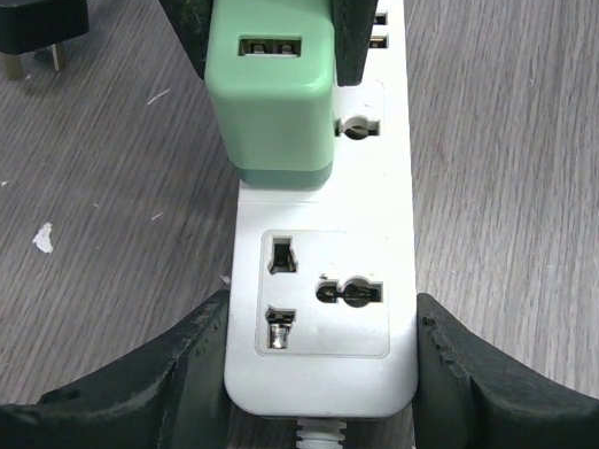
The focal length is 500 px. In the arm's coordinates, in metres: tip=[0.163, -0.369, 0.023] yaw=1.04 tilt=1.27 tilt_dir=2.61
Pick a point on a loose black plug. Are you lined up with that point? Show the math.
Loose black plug: pixel (14, 8)
Going straight down, the gripper lands at: (319, 306)
Error right in the image ≈ -0.093 m
Error up in the image ≈ 0.082 m
Image right, in the arm's axes = (cos(yaw), sin(yaw)) = (cos(1.04), sin(1.04)) = (0.506, 0.862)
Image up, in the arm's axes = (-sin(yaw), cos(yaw)) = (-0.862, 0.506)
Move = error right × image right + error up × image up = -0.093 × (0.506, 0.862) + 0.082 × (-0.862, 0.506) = (-0.118, -0.039) m
Target = tip + move = (0.163, -0.369) + (-0.118, -0.039) = (0.045, -0.408) m
Distance to move = √((-0.118)² + (-0.039)²) = 0.124 m
Lined up (within 0.02 m)? 0.124 ≥ 0.02, so no
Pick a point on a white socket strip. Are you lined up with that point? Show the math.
White socket strip: pixel (321, 300)
Going straight down, the gripper lands at: (319, 306)
Error right in the image ≈ 0.000 m
Error up in the image ≈ -0.004 m
Image right, in the arm's axes = (cos(yaw), sin(yaw)) = (cos(1.04), sin(1.04)) = (0.506, 0.862)
Image up, in the arm's axes = (-sin(yaw), cos(yaw)) = (-0.862, 0.506)
Move = error right × image right + error up × image up = 0.000 × (0.506, 0.862) + (-0.004) × (-0.862, 0.506) = (0.003, -0.002) m
Target = tip + move = (0.163, -0.369) + (0.003, -0.002) = (0.166, -0.371) m
Distance to move = √(0.003² + (-0.002)²) = 0.004 m
Lined up (within 0.02 m)? 0.004 < 0.02, so yes
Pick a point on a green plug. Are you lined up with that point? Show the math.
Green plug: pixel (274, 95)
Going straight down, the gripper lands at: (319, 306)
Error right in the image ≈ -0.009 m
Error up in the image ≈ 0.023 m
Image right, in the arm's axes = (cos(yaw), sin(yaw)) = (cos(1.04), sin(1.04)) = (0.506, 0.862)
Image up, in the arm's axes = (-sin(yaw), cos(yaw)) = (-0.862, 0.506)
Move = error right × image right + error up × image up = -0.009 × (0.506, 0.862) + 0.023 × (-0.862, 0.506) = (-0.024, 0.004) m
Target = tip + move = (0.163, -0.369) + (-0.024, 0.004) = (0.139, -0.365) m
Distance to move = √((-0.024)² + 0.004²) = 0.024 m
Lined up (within 0.02 m)? 0.024 ≥ 0.02, so no
